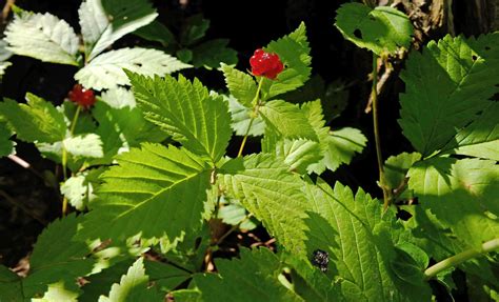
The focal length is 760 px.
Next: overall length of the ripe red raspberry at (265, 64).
1.2 cm.

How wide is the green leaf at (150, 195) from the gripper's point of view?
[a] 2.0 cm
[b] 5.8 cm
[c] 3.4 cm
c

